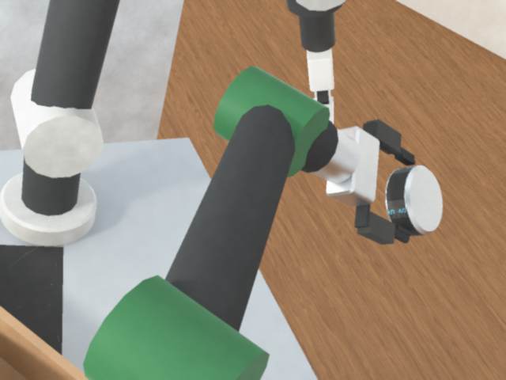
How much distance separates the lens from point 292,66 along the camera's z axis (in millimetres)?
3374

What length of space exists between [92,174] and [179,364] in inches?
32.04

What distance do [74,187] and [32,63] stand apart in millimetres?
336

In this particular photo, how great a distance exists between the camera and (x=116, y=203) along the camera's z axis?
118.9 centimetres

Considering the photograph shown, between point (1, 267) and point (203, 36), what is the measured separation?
2.473m

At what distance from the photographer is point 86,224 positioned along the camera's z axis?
3.625 ft

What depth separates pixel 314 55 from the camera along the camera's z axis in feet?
3.585

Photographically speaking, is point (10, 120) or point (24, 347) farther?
point (10, 120)

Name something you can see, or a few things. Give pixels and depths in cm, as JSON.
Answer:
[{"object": "can", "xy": [413, 199], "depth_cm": 91.9}]

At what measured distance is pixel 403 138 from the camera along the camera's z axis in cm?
315.3

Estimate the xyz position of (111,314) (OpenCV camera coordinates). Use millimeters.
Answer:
(-85, 74, 464)

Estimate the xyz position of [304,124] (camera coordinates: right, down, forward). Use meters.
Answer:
(0.048, -0.060, 0.720)

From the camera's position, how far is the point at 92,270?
1.077m

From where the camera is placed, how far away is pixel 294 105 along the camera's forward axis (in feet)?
2.396

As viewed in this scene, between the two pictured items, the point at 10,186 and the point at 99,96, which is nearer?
the point at 10,186

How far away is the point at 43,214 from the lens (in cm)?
108.4

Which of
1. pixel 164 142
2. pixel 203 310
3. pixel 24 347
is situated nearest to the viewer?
pixel 203 310

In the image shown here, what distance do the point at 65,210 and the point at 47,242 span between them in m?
0.051
